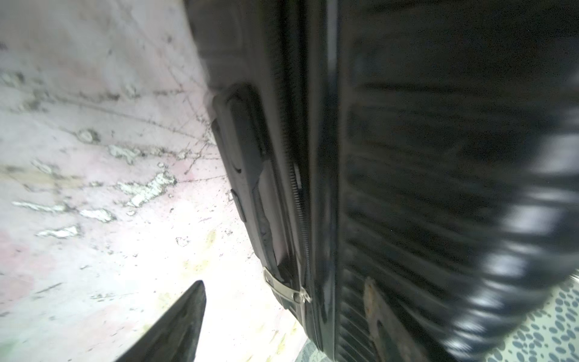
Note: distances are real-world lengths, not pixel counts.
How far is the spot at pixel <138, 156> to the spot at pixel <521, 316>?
22.5 centimetres
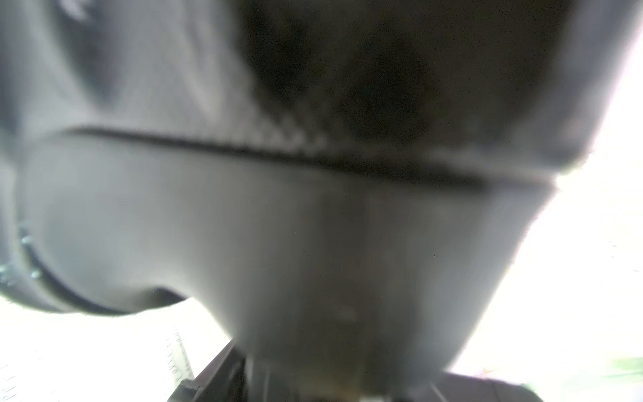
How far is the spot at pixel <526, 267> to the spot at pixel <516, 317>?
5.2 centimetres
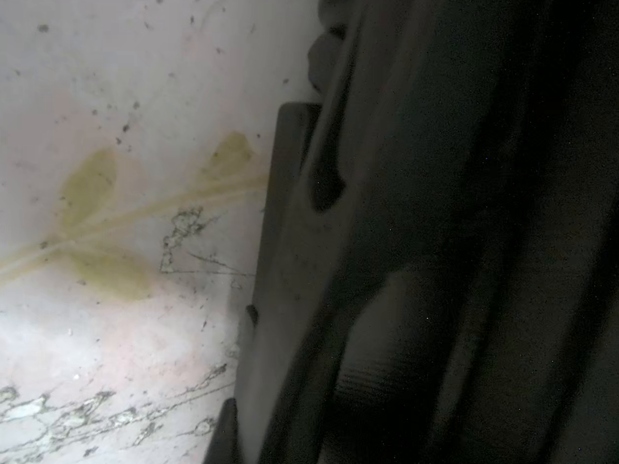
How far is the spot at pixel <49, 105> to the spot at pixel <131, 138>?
2.2 centimetres
